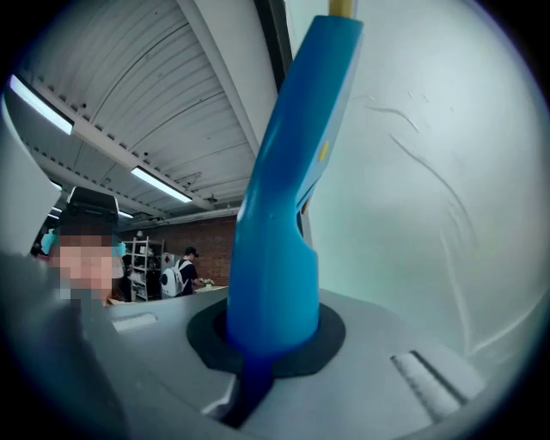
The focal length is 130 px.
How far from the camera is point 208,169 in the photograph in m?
2.003

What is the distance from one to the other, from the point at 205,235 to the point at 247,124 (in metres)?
2.946

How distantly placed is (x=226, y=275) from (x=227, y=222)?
4.300ft

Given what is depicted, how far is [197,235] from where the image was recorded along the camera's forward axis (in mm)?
3219

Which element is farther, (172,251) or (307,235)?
(172,251)

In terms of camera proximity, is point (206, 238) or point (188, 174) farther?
point (206, 238)

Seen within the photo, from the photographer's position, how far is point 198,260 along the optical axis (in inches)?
118.49

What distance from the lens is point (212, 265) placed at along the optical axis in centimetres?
293.5

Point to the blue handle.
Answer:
[284, 215]

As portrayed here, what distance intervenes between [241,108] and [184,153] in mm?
1169

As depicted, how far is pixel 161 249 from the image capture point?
3.124 meters

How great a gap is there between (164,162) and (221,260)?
93.89 inches

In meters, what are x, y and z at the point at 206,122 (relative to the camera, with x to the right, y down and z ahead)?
(-0.741, -1.047, 1.195)

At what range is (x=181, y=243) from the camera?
3210 millimetres

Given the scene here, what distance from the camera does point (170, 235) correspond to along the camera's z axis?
3.340 meters

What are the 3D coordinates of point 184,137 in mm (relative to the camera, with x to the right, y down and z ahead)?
(-1108, -972, 1312)

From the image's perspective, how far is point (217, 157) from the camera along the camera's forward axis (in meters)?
1.772

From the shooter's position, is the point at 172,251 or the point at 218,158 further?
the point at 172,251
